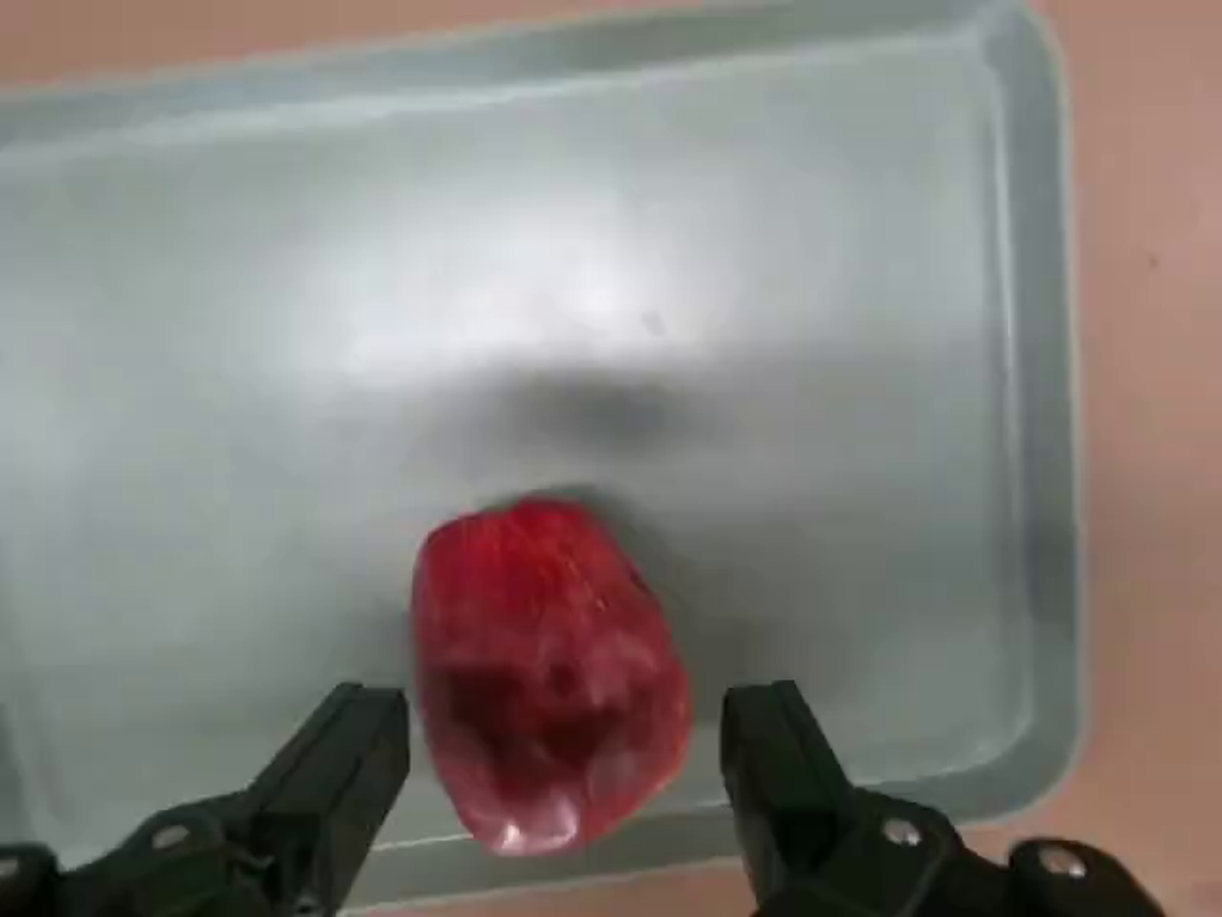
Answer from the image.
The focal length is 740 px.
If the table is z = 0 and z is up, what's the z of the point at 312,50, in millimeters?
0 mm.

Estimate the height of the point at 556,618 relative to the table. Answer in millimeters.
67 mm.

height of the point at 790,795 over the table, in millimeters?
134 mm.

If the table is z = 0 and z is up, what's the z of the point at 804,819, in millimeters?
137 mm.

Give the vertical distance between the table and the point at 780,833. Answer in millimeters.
137 mm.

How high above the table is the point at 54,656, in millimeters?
0 mm.

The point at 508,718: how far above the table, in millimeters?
74 mm.

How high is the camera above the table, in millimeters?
226 mm.

